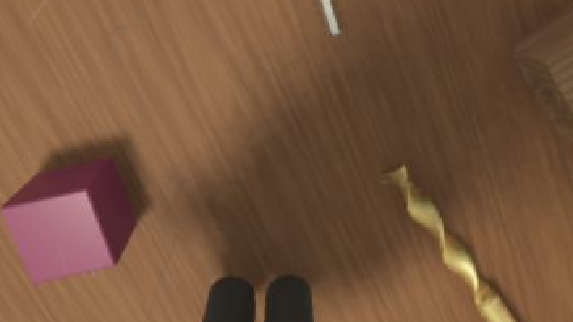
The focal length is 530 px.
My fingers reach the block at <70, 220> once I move 47 millimeters left, 34 millimeters up and 12 millimeters back.
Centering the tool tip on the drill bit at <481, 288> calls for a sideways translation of 69 millimeters right.
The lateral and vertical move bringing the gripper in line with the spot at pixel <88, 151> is 50 millimeters left and 44 millimeters up.
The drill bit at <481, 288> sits 167 millimeters from the camera.
